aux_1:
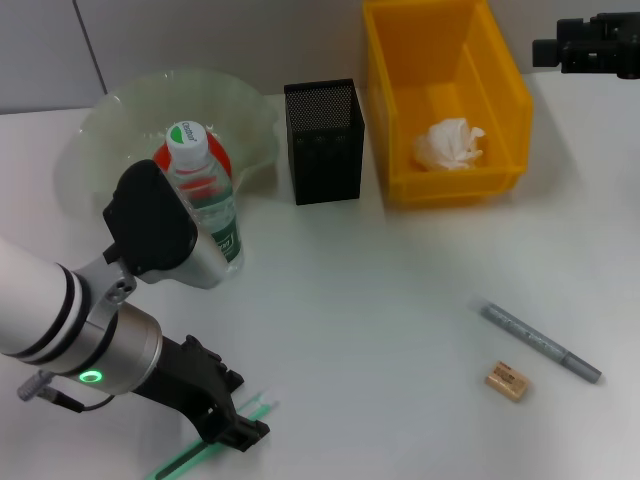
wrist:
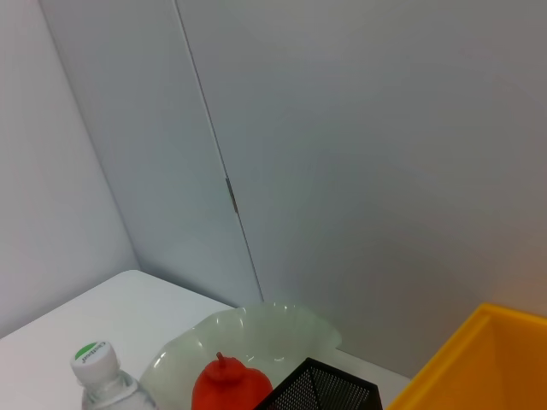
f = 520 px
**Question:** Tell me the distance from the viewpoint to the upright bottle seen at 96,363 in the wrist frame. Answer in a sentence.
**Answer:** It's roughly 39.0 cm from the lens.

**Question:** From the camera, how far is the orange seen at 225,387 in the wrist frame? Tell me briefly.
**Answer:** Approximately 51.5 cm.

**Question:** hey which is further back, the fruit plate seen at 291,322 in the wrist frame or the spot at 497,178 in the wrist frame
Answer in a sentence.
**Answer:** The fruit plate seen at 291,322 in the wrist frame is the farther one.

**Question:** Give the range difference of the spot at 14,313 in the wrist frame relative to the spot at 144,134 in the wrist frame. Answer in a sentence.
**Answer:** My estimate is 12.3 cm.

